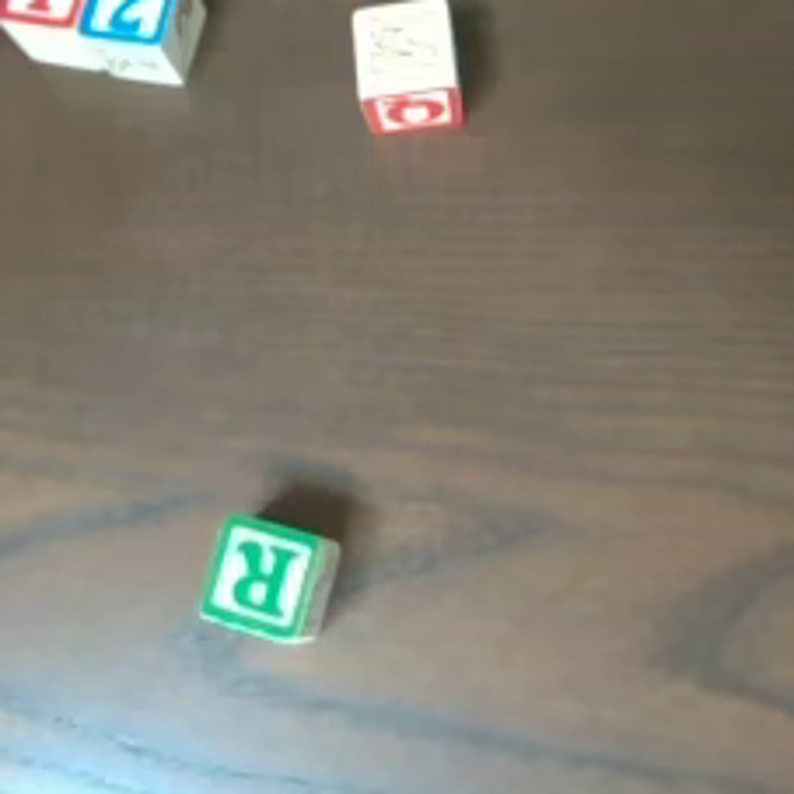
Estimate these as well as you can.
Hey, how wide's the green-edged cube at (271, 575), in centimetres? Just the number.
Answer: 3
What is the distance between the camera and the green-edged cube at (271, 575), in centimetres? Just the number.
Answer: 31
